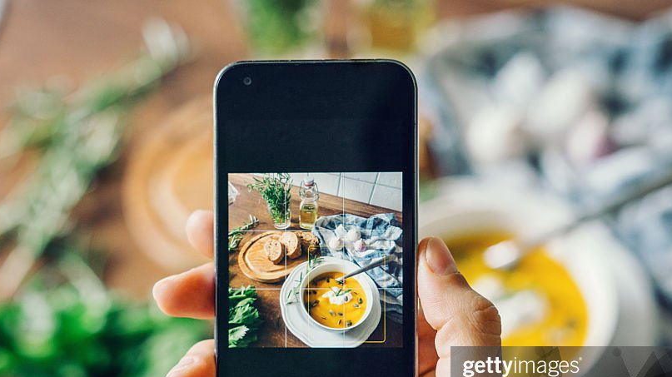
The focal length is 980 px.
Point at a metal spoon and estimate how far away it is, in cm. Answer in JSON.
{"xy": [520, 250], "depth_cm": 76.0}
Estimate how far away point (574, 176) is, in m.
0.828
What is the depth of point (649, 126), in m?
0.828
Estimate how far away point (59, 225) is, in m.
0.853
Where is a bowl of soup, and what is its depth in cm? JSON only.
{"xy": [540, 279], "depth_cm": 77.5}
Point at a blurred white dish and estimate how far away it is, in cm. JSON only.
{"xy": [599, 290], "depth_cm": 72.1}
